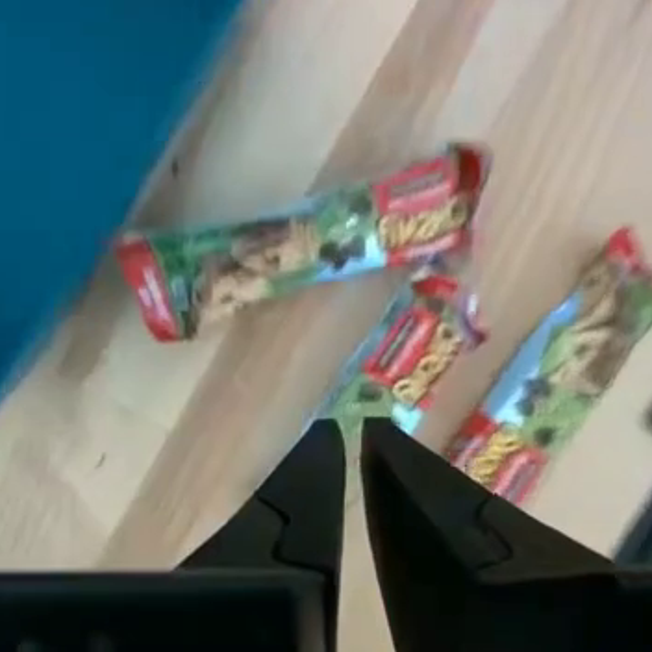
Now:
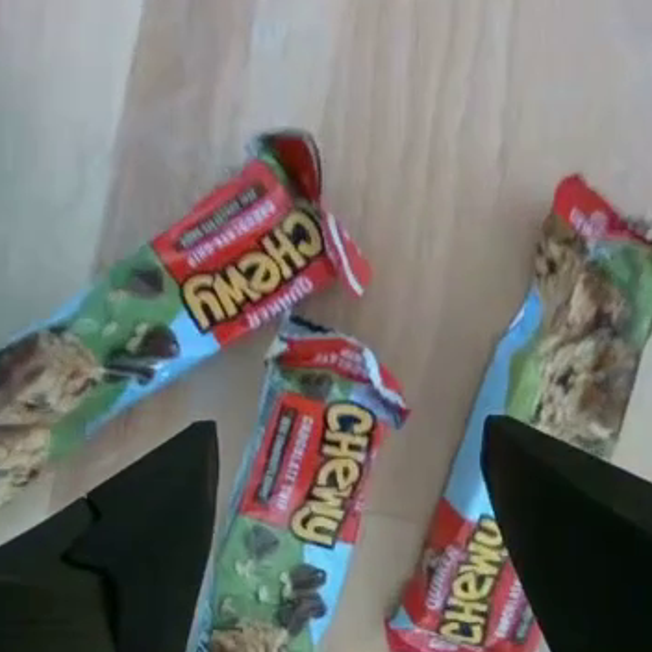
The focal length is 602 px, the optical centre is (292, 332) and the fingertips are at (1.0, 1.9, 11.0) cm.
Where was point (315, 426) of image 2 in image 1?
[427, 331]
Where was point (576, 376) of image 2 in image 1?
[589, 351]
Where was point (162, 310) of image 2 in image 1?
[365, 228]
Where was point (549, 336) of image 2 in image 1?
[581, 320]
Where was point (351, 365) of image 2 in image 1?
[457, 301]
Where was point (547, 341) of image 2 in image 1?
[579, 323]
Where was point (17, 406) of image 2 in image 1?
[261, 258]
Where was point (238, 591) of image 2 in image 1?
[348, 416]
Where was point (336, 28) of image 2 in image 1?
[509, 89]
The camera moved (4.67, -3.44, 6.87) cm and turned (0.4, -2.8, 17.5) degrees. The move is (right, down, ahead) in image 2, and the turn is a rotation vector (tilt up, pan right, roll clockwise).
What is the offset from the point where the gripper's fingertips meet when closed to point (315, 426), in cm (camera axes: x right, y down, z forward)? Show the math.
In image 1: (427, 331)
Lens distortion: small
Without the rotation = (427, 331) rotated by (-0.4, 2.8, -17.5) degrees = (452, 290)
Shift in x = 452 - 315 = 137 px
Pixels from centre = 452 - 292 = 160 px
Depth = (focal length · move right - pixels from centre · move ahead) / shift = (602 · 4.67 - 160 · 6.87) / 137 = (2811.34 - 1099.2) / 137 = 1712.14 / 137 = 12.5 cm
Right of the camera = (x - centre x) · depth / focal length = (315 - 292) · 12.5 / 602 = 0.5 cm
Down from the camera = (y - centre y) · depth / focal length = (426 - 332) · 12.5 / 602 = 2.0 cm
Offset = (right, down, depth) - fingertips = (0.5, 2.0, 12.5) - (1.0, 1.9, 11.0) = (-0.5, 0.1, 1.5) cm
Is that point where the fingertips would close? maybe
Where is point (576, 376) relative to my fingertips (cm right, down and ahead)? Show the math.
In image 1: (589, 351)
Lens distortion: small
Without the rotation = (589, 351) rotated by (-0.4, 2.8, -17.5) degrees = (618, 259)
Shift in y = 259 - 376 = -117 px
Pixels from centre = 259 - 332 = -73 px
Depth = (focal length · move down - pixels from centre · move ahead) / shift = (602 · (-3.44) - (-73) · 6.87) / (-117) = (-2070.88 - (-501.51)) / (-117) = -1569.37 / (-117) = 13.4 cm
Right of the camera = (x - centre x) · depth / focal length = (576 - 292) · 13.4 / 602 = 6.3 cm
Down from the camera = (y - centre y) · depth / focal length = (376 - 332) · 13.4 / 602 = 1.0 cm
Offset = (right, down, depth) - fingertips = (6.3, 1.0, 13.4) - (1.0, 1.9, 11.0) = (5.3, -0.9, 2.4) cm
Is that point where the fingertips would close? no
